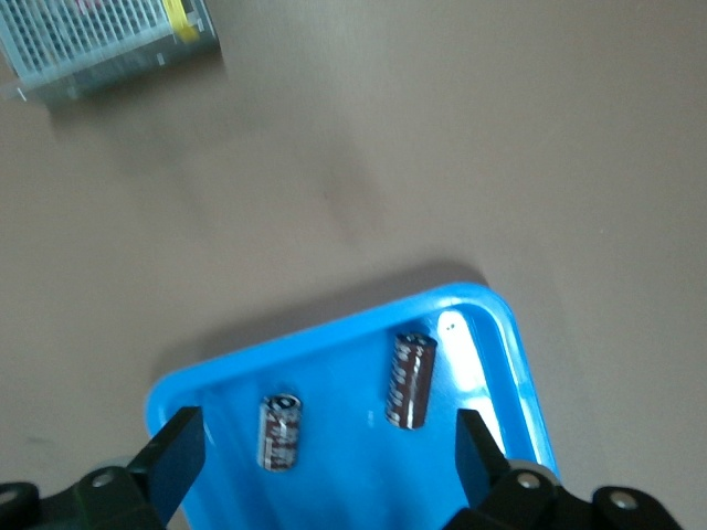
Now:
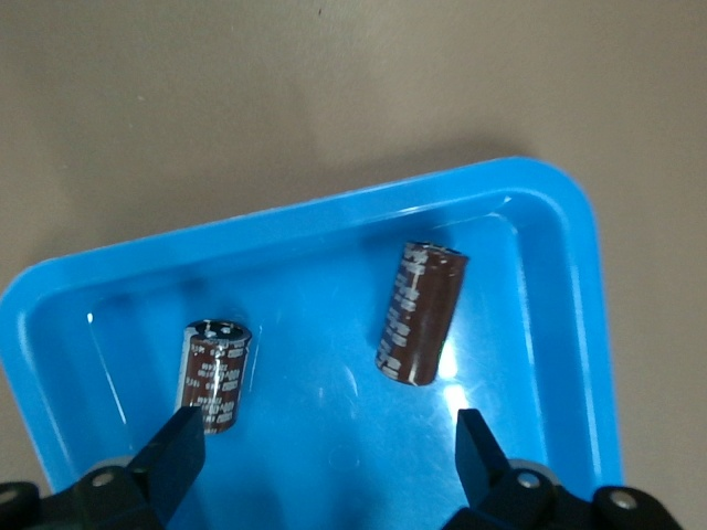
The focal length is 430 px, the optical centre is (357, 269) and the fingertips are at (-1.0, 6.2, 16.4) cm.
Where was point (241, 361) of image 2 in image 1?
[298, 423]
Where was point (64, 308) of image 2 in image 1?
[183, 399]
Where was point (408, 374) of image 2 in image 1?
[406, 423]
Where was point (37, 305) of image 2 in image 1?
[169, 401]
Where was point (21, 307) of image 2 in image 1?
[160, 403]
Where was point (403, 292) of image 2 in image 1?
[397, 370]
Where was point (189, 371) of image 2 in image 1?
[266, 432]
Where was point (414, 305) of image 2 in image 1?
[404, 380]
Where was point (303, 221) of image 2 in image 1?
[329, 335]
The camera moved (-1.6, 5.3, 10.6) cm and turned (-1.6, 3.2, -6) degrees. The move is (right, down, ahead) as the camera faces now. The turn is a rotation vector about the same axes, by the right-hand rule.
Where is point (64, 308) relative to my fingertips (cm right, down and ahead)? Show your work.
Same point in image 1: (183, 399)
Lens distortion: small
With the camera's turn undone = (183, 399) rotated by (1.6, -3.2, 6) degrees = (143, 369)
Disparity in x = 143 - 64 = 79 px
Pixels from centre = 143 - 357 = -214 px
Depth = (focal length * move right - pixels from centre * move ahead) / disparity = (430 * (-1.6) - (-214) * 10.6) / 79 = (-688 - (-2268.4)) / 79 = 1580.4 / 79 = 20.0 cm
Right of the camera ≈ -13.8 cm
Down from the camera ≈ 1.8 cm
Offset = (right, down, depth) - fingertips = (-13.8, 1.8, 20.0) - (-1.0, 6.2, 16.4) = (-12.8, -4.4, 3.6) cm
Between the fingers? no
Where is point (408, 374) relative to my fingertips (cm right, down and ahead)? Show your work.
Same point in image 1: (406, 423)
Lens distortion: small
With the camera's turn undone = (406, 423) rotated by (1.6, -3.2, 6) degrees = (366, 412)
Disparity in x = 366 - 408 = -42 px
Pixels from centre = 366 - 357 = 9 px
Depth = (focal length * move right - pixels from centre * move ahead) / disparity = (430 * (-1.6) - 9 * 10.6) / (-42) = (-688 - 95.4) / (-42) = -783.4 / (-42) = 18.7 cm
Right of the camera = (x - centre x) * depth / focal length = (408 - 357) * 18.7 / 430 = 2.2 cm
Down from the camera = (y - centre y) * depth / focal length = (374 - 269) * 18.7 / 430 = 4.6 cm
Offset = (right, down, depth) - fingertips = (2.2, 4.6, 18.7) - (-1.0, 6.2, 16.4) = (3.2, -1.6, 2.3) cm
Between the fingers? no
